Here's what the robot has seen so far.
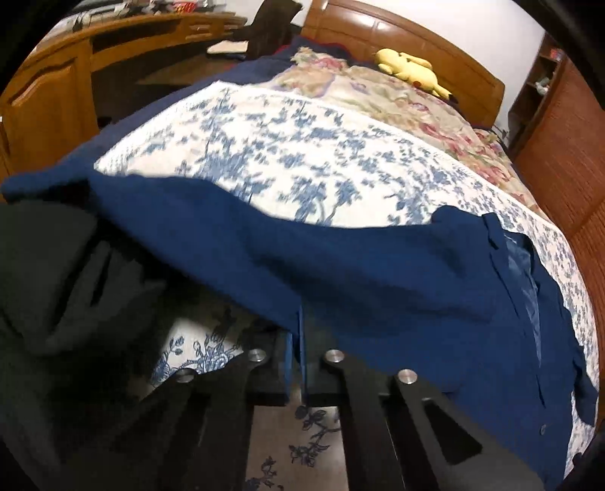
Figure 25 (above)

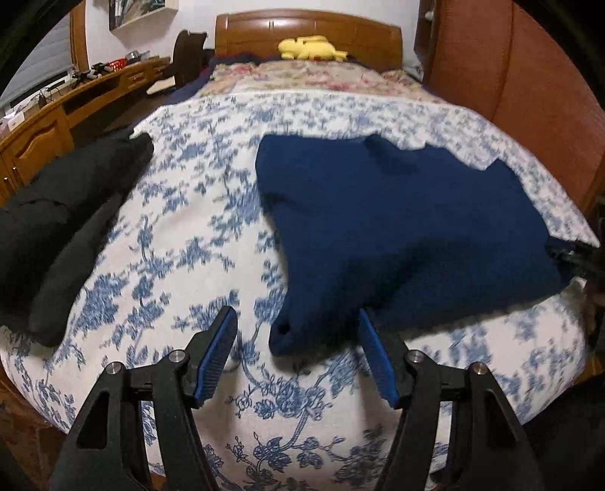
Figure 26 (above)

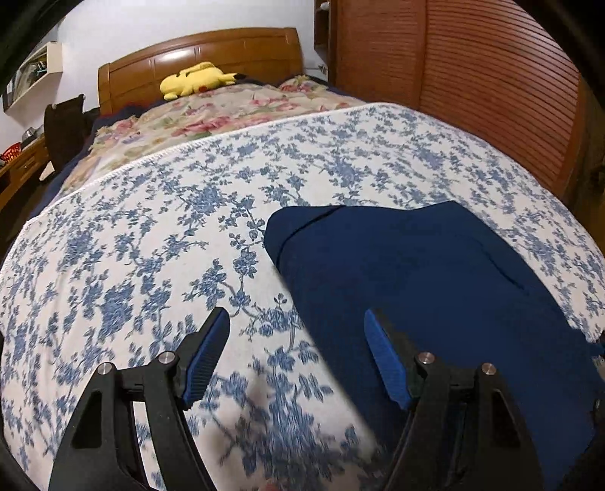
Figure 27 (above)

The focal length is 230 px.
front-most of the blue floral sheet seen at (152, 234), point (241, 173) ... The blue floral sheet seen at (152, 234)
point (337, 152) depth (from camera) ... 397 mm
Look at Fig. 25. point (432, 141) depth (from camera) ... 464 mm
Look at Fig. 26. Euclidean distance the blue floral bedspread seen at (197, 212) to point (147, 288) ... 106 mm
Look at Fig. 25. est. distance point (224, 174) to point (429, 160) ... 376 mm
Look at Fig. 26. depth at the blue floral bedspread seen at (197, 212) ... 232 mm
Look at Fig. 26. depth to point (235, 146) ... 334 mm
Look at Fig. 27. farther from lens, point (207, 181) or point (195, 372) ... Point (207, 181)
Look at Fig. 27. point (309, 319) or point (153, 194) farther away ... Point (153, 194)
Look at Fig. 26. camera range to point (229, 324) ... 104 mm
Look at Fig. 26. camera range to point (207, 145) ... 342 mm
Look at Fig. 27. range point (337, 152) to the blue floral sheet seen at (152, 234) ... 337 mm
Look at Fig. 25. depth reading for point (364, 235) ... 178 mm
